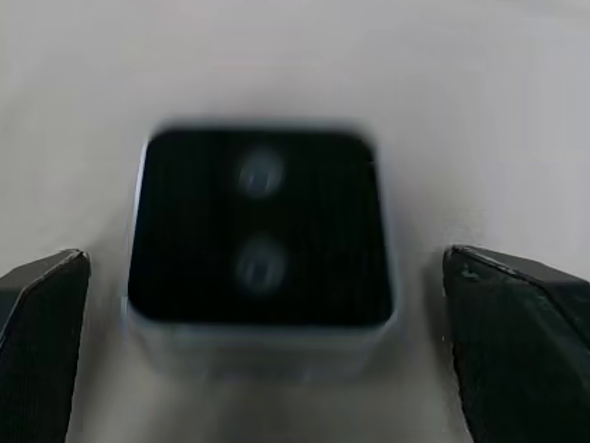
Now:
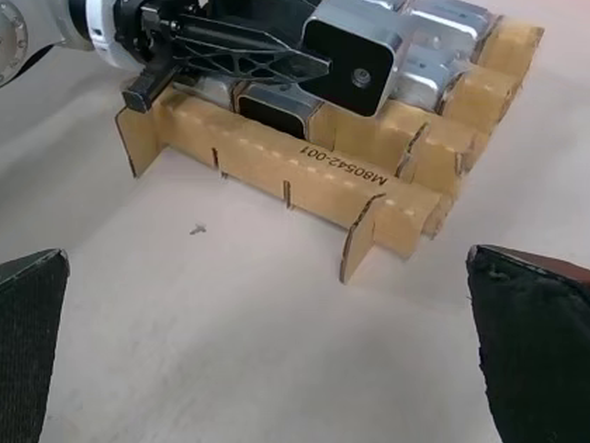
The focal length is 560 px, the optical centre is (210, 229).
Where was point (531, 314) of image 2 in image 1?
on the gripper
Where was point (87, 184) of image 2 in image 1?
out of view
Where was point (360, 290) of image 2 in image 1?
out of view
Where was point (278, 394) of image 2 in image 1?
out of view
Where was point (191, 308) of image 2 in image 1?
out of view
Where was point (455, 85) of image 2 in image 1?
out of view
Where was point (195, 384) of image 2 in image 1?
out of view
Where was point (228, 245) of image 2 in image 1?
out of view
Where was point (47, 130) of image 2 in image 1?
out of view
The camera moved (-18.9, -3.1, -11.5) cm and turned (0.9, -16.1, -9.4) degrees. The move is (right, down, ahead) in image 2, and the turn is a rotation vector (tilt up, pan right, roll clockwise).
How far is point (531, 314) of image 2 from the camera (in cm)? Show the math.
Match in image 1: it moves with the camera, so can't triangulate
Estimated depth ≈ 7.9 cm
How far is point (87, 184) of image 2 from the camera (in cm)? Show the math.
Match in image 1: out of view, so can't triangulate
Estimated depth ≈ 31.5 cm
